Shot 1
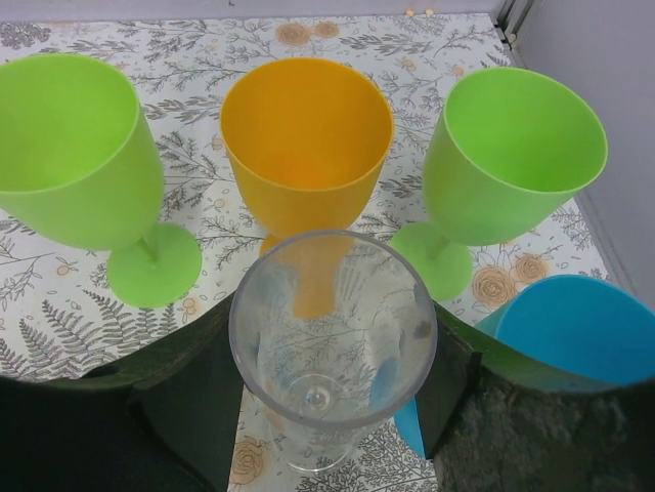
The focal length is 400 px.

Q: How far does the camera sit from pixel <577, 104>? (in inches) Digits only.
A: 8.3
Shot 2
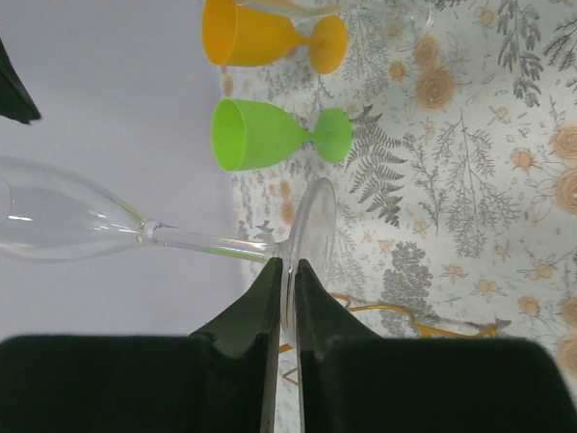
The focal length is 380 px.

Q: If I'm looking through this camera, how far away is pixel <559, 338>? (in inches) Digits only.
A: 13.1
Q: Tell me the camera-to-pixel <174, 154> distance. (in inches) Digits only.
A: 28.5
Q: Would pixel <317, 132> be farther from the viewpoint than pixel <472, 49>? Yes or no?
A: Yes
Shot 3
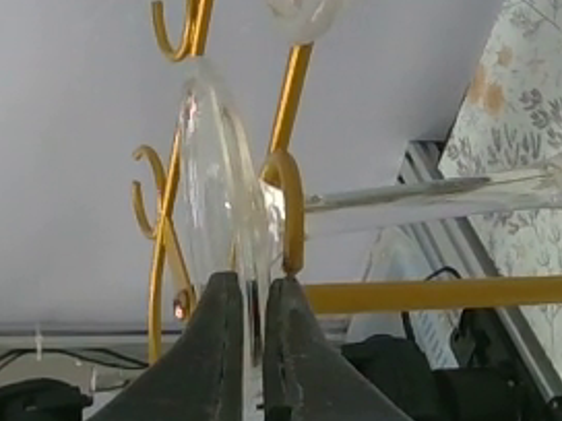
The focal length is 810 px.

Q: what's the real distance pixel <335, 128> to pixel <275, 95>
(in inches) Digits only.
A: 3.2
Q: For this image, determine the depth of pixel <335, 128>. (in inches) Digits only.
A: 32.8
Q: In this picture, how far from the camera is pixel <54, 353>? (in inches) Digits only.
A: 36.7
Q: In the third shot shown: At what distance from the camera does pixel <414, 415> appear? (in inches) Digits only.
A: 22.8
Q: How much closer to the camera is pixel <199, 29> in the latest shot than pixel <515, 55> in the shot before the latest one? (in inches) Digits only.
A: 3.6
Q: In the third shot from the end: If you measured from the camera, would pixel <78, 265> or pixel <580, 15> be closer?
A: pixel <78, 265>
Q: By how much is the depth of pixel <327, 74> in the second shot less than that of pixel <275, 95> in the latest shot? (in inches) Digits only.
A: 10.6
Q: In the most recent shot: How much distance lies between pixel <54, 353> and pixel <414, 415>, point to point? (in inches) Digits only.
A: 19.7
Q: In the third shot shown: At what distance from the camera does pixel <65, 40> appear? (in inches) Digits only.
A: 27.9
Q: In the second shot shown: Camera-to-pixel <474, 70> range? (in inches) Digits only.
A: 14.1
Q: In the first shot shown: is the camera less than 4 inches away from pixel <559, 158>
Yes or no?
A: No
